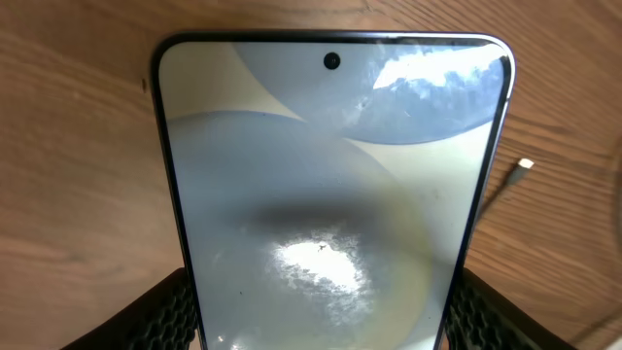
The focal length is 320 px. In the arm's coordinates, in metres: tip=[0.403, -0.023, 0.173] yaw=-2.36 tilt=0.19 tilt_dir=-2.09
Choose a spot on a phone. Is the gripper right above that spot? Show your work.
Phone: pixel (328, 126)
Going straight down, the gripper lands at: (308, 287)
Offset right in the picture ≈ 0.003 m
Offset up in the picture ≈ 0.051 m
Picture right, in the arm's axes = (cos(yaw), sin(yaw)) = (cos(-2.36), sin(-2.36)) = (-0.710, -0.704)
Picture up, in the arm's axes = (-sin(yaw), cos(yaw)) = (0.704, -0.710)
Move = offset right · picture right + offset up · picture up = 0.003 · (-0.710, -0.704) + 0.051 · (0.704, -0.710) = (0.034, -0.038) m
Target = tip + move = (0.403, -0.023) + (0.034, -0.038) = (0.437, -0.061) m
Distance to move = √(0.034² + (-0.038)²) = 0.051 m
Lined up (within 0.02 m)? 0.051 ≥ 0.02, so no
